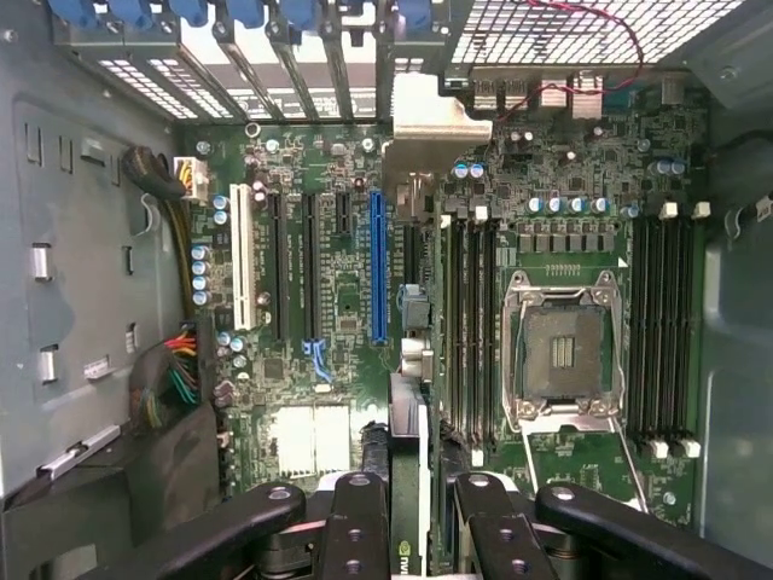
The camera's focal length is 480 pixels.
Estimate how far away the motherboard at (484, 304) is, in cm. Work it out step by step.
Actual span ≈ 31.5 cm
Endpoints: (195, 300), (700, 307)
Apparent span = √((700 − 195)² + (307 − 300)²) = 505 px
Distance = focal length × actual span ÷ apparent span = 480 × 31.5 ÷ 505 = 29.9 cm
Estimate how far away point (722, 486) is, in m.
0.29
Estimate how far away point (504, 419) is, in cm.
30.2
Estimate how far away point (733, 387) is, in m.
0.28
